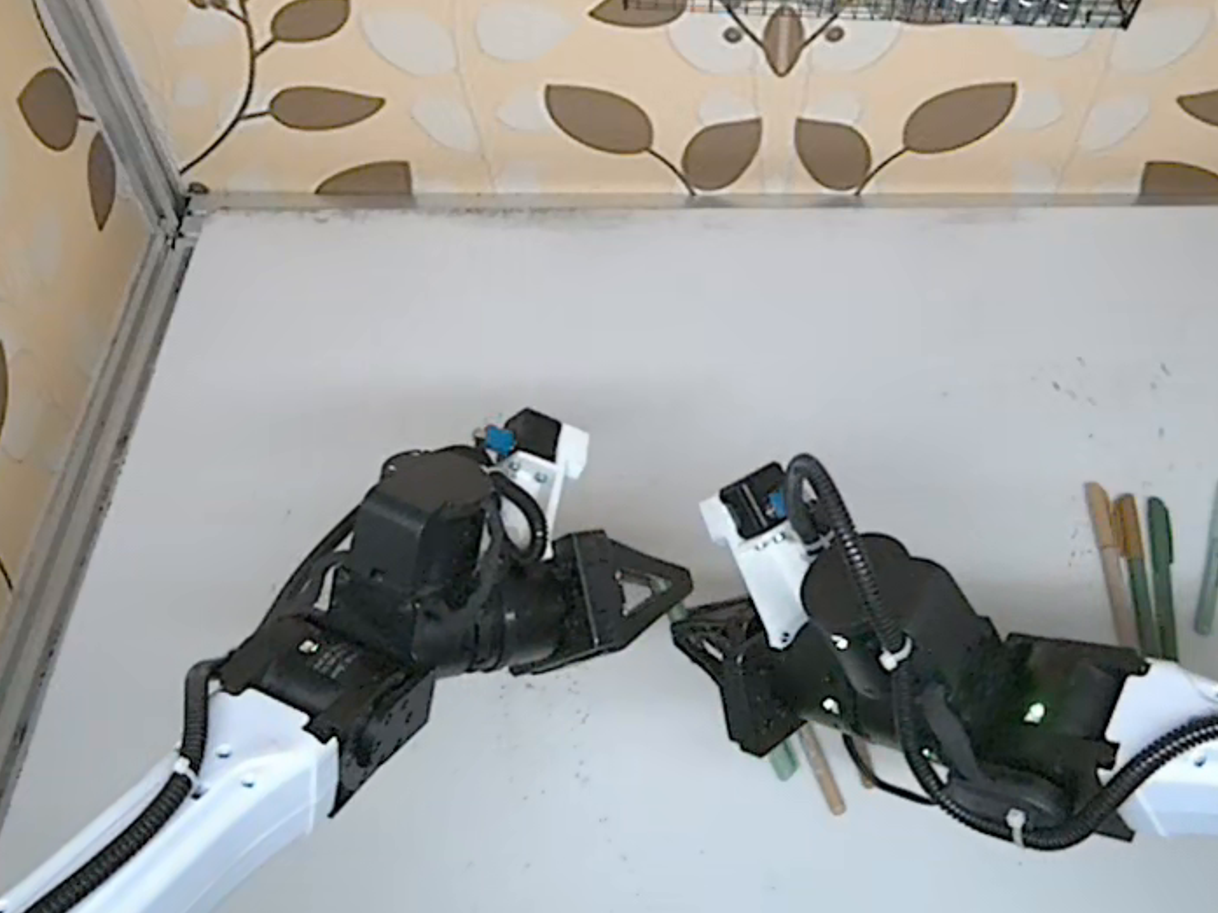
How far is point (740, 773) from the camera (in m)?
0.889
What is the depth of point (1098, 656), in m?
0.597
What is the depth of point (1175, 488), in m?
1.036
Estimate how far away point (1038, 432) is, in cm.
107.2
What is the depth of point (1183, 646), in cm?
93.8
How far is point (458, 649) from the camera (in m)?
0.673
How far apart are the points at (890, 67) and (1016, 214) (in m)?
0.196
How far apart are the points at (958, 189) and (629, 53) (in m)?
0.352
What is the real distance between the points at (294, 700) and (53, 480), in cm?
64.5
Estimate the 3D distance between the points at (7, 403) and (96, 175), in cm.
25.1
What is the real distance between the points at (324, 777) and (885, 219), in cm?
81.6
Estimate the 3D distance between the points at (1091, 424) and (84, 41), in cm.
93.4
